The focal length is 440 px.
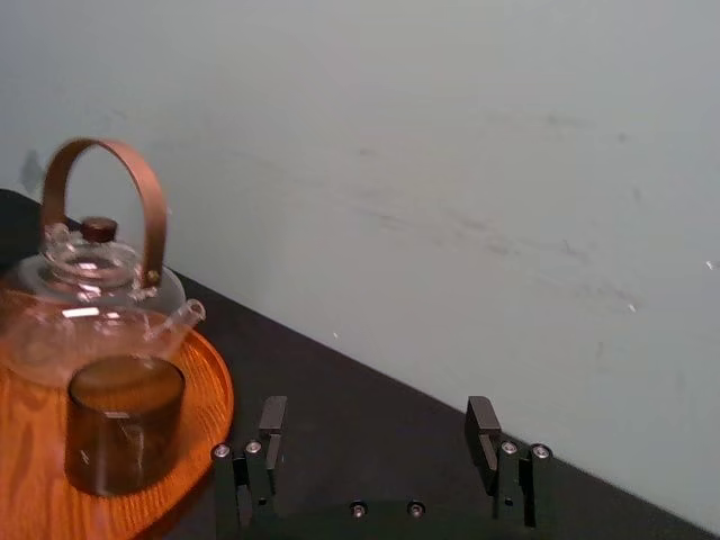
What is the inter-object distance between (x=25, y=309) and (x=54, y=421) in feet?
0.28

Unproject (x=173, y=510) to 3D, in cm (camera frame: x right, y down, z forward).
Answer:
(-11.5, 14.2, 26.7)

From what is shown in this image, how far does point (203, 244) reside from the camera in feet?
1.97

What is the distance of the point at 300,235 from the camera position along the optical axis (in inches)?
20.53

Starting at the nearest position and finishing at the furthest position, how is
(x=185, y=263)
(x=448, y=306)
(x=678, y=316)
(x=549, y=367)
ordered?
(x=678, y=316) < (x=549, y=367) < (x=448, y=306) < (x=185, y=263)

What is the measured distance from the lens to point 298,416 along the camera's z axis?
15.14 inches

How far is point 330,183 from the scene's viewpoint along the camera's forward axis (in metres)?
0.49

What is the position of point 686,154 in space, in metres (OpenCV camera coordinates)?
(0.252, -0.095, 0.341)

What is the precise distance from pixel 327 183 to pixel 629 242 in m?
0.30

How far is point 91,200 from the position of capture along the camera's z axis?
70.8cm

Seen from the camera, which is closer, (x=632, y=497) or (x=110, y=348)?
(x=110, y=348)

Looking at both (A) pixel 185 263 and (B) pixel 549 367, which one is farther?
(A) pixel 185 263

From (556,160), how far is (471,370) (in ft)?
0.70

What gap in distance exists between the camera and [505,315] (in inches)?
16.72

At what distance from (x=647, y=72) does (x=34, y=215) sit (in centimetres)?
85.1

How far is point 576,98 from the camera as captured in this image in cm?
36.8

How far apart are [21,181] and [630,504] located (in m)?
1.02

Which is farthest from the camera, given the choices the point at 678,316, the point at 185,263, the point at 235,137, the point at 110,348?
the point at 185,263

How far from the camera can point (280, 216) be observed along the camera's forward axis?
1.745ft

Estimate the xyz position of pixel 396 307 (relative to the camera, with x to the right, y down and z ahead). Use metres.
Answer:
(0.036, 0.033, 0.477)

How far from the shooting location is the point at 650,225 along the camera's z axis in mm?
359

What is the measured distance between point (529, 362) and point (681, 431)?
5.16 inches
